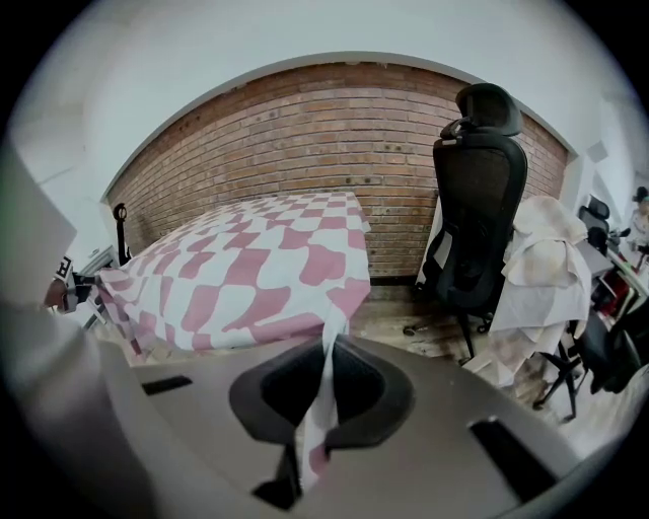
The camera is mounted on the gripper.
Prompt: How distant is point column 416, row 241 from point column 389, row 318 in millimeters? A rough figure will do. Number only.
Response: 567

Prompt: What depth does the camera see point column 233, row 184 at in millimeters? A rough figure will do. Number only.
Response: 886

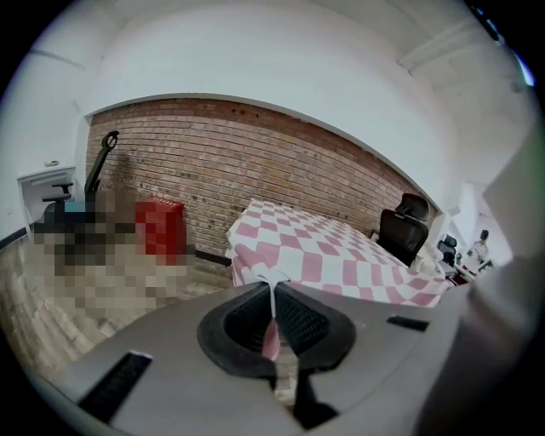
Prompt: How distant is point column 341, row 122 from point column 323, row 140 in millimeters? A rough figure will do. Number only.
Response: 216

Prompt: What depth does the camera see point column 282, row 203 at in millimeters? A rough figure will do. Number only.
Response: 1104

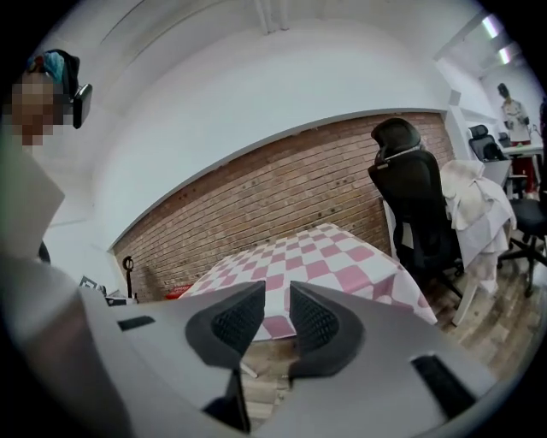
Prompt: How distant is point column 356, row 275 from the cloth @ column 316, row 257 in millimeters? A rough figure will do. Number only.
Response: 184

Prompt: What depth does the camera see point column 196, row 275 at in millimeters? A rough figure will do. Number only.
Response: 1199

